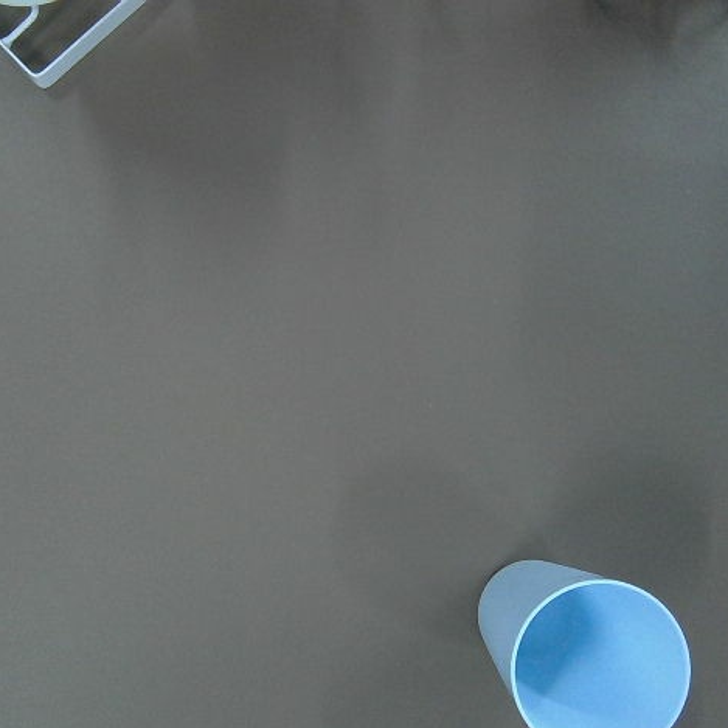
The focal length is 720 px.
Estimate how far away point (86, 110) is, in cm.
37.9
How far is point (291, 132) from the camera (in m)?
0.385
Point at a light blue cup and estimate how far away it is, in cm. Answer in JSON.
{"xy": [590, 652], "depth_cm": 36.1}
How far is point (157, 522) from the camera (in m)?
0.374
